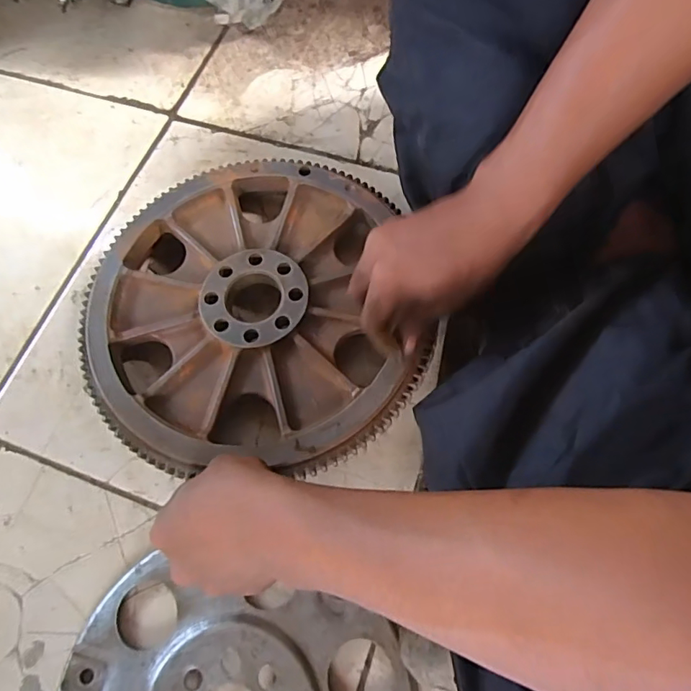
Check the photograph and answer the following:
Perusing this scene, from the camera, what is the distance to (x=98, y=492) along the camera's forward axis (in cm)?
43.9

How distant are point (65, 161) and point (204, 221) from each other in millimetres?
214

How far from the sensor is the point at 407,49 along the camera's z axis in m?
0.399

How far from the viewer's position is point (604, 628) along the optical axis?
6.70 inches

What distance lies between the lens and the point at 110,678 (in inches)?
14.93

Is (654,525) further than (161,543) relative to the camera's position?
No

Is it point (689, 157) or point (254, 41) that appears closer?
point (689, 157)

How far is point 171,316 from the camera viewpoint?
0.459 metres

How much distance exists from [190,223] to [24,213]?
0.211 metres

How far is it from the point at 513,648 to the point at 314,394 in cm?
26.3

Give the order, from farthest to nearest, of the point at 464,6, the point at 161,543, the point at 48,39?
the point at 48,39 > the point at 464,6 > the point at 161,543

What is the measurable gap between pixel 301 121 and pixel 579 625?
57.1 cm

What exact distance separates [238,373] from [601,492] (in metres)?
0.306

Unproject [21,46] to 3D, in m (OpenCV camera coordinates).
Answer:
(-0.422, -0.389, 0.650)

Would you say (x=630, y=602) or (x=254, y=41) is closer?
(x=630, y=602)

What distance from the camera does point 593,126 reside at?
0.303 meters

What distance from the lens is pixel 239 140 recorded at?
1.922ft

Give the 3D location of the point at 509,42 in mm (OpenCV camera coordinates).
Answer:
(113, -209, 344)

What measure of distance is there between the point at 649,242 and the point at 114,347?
17.54 inches

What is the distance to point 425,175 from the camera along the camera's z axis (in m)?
0.427

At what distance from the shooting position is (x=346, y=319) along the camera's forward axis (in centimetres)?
45.1

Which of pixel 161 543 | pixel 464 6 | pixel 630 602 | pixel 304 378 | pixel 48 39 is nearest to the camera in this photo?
pixel 630 602

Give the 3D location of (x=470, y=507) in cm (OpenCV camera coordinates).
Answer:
(5.3, 6.9, 21.6)
